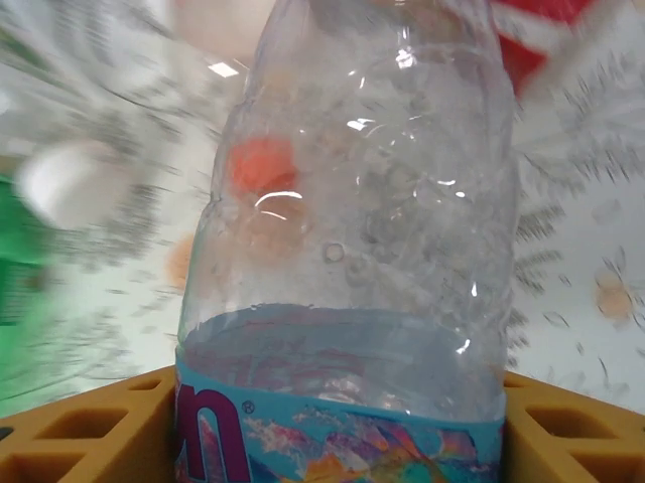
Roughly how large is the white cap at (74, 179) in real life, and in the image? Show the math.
Physical size ≈ 4.1 cm
Endpoints: (38, 216), (109, 144)
Size in the image = √((109 - 38)² + (216 - 144)²) = 101 px
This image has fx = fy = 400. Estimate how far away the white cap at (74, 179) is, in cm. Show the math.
Distance from the camera = focal length · physical size / size in the image = 400 · 4.1 / 101 = 16.2 cm
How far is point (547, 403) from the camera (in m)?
0.072
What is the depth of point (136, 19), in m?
0.209
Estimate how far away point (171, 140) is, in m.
0.204
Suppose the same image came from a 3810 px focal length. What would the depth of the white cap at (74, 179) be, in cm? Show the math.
Distance from the camera = focal length · physical size / size in the image = 3810 · 4.1 / 101 = 154.7 cm
